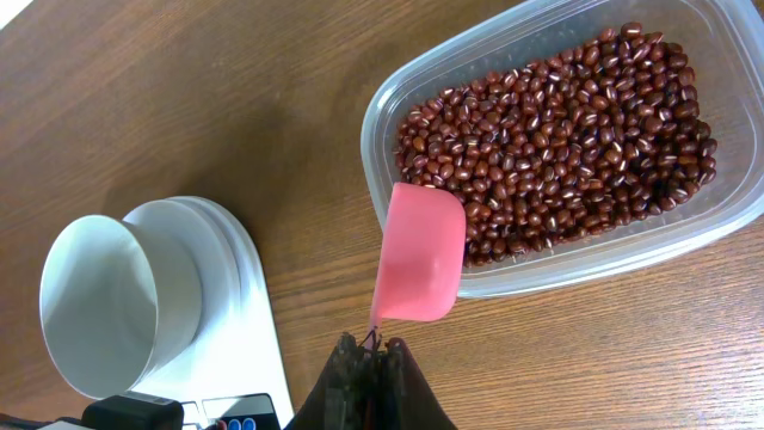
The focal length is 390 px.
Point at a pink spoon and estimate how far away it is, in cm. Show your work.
Location: (423, 239)
Endpoints: (381, 254), (461, 268)
Size in pixels = √((461 − 381)² + (268 − 254)²) = 81 px
Physical size ≈ 2.3 cm
Depth = focal length × physical size ÷ size in pixels = 390 × 2.3 ÷ 81 = 11.1 cm
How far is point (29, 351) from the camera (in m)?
0.424
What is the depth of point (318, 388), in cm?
6.7
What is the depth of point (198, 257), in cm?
27.8
